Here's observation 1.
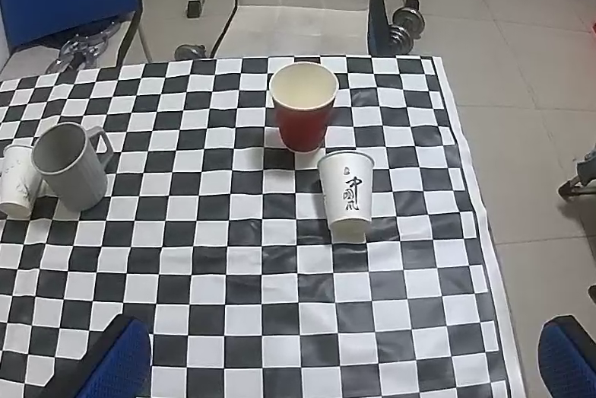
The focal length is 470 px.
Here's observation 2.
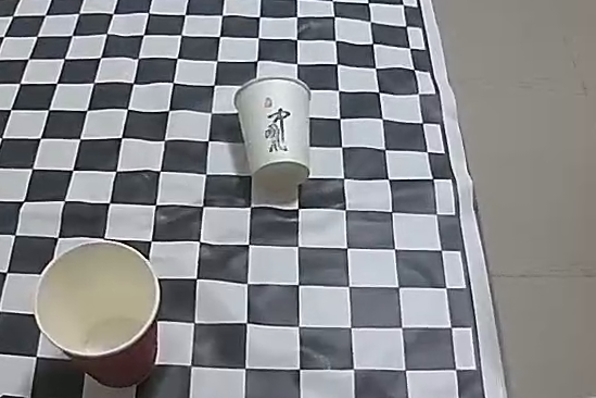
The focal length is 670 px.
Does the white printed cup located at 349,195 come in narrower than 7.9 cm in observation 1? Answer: yep
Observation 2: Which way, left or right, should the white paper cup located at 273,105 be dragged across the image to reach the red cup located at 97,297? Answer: left
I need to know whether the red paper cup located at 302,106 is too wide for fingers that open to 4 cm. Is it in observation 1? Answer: yep
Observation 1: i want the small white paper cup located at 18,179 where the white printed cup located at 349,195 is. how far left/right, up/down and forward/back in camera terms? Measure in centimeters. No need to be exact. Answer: 48 cm right, then 2 cm down, then 3 cm forward
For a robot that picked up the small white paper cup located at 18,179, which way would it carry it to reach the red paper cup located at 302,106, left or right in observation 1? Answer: right
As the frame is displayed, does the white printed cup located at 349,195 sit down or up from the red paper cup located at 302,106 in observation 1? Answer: down
